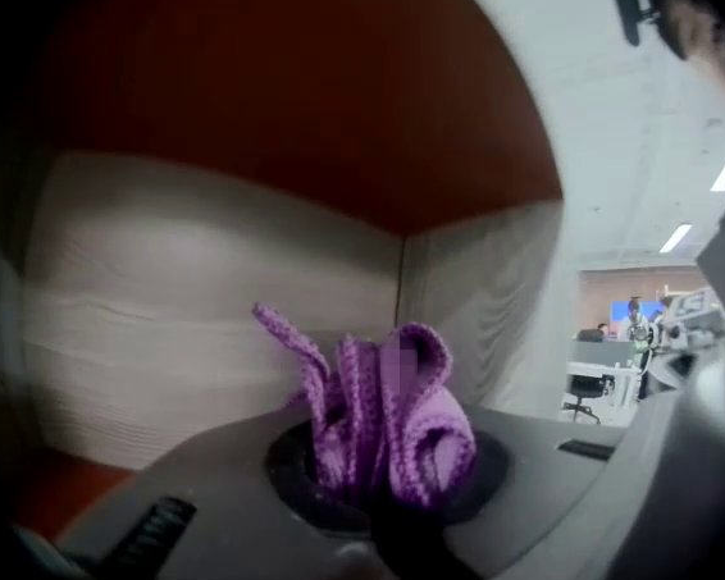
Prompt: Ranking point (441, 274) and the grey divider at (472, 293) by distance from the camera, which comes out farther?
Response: point (441, 274)

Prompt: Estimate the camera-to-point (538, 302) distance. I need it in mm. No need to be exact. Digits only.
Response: 85

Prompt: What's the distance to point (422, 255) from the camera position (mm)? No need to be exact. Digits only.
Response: 162

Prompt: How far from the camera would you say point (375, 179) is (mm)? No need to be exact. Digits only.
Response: 106

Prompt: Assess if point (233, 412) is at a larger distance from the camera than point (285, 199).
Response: no

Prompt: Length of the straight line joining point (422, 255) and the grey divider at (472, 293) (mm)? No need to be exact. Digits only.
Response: 58

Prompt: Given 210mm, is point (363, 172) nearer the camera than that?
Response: yes

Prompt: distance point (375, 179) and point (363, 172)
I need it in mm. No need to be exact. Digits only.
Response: 9

